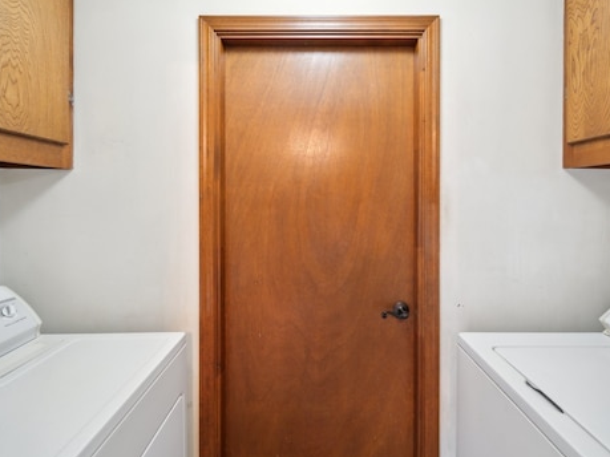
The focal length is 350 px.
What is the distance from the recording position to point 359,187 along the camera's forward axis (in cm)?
143

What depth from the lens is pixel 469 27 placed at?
130 cm

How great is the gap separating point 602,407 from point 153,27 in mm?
1882

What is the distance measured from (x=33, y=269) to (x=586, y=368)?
197 centimetres

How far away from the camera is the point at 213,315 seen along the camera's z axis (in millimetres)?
1420

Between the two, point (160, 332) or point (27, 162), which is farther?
point (160, 332)

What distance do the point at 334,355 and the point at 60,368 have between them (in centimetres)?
93

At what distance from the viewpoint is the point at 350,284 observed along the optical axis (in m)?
1.46

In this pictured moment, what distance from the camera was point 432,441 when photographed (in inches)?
55.5

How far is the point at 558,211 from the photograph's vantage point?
4.40 feet

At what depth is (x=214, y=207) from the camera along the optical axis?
1.40 metres

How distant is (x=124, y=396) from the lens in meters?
0.97

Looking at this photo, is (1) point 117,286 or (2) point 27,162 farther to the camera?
(1) point 117,286

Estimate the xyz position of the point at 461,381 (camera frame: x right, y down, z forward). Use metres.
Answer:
(0.61, 0.59, 1.35)

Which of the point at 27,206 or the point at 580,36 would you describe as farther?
the point at 27,206

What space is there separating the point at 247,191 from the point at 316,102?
0.47 metres

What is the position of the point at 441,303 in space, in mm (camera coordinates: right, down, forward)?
(553, 297, 1392)

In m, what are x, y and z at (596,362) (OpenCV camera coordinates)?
(0.92, 0.42, 1.08)

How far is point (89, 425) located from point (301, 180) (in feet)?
3.25

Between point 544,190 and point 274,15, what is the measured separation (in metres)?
1.28

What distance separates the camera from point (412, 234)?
1.44m
